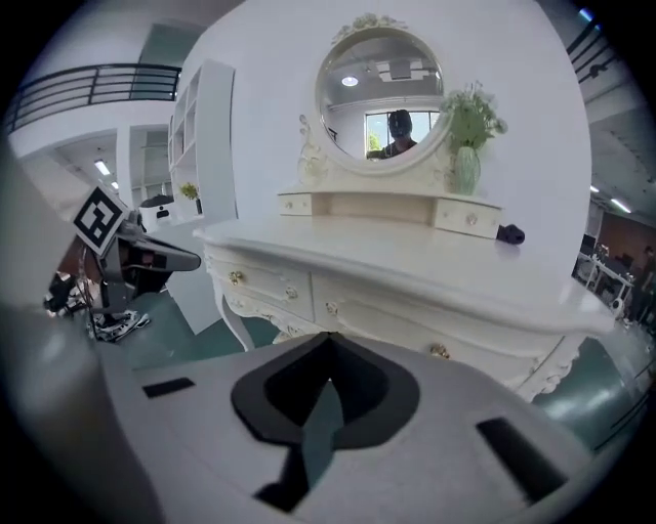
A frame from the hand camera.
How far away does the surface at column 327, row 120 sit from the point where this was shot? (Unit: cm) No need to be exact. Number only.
48

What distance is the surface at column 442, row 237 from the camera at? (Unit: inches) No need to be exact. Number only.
11

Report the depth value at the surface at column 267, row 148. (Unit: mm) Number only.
653

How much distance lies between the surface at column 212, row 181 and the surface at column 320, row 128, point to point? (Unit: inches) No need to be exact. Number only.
30

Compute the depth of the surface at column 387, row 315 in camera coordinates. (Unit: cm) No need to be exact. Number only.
18

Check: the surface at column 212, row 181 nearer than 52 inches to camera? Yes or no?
yes

